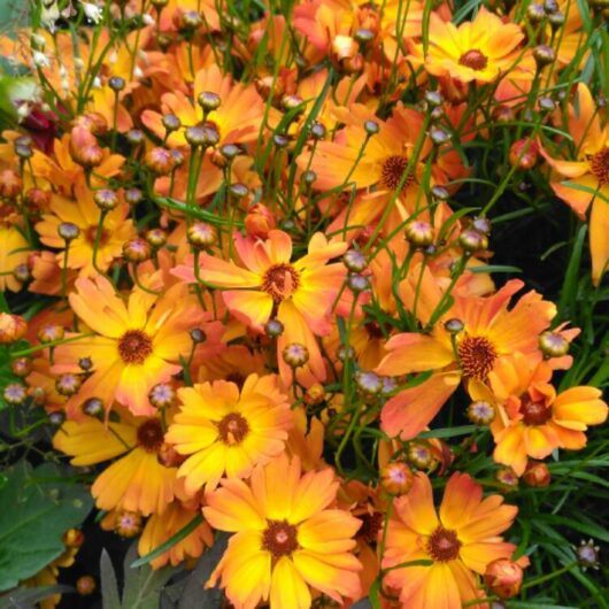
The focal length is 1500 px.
In this image, the depth of the orange flower at (462, 355) is roughly 38cm.
The distance between the lens and the green leaf at (169, 542) is 40cm.
From the orange flower at (462, 355) to the unopened flower bud at (503, 578) it is 6cm.
The estimated distance from the green leaf at (169, 542) to the yellow flower at (284, 538) is 4cm.
The distance from the flower center disc at (476, 356) to the spot at (291, 300) is 5cm.
Along the camera's viewing axis, the flower center disc at (476, 356) is 38cm out.
The unopened flower bud at (503, 578) lies at roughly 35cm from the camera.
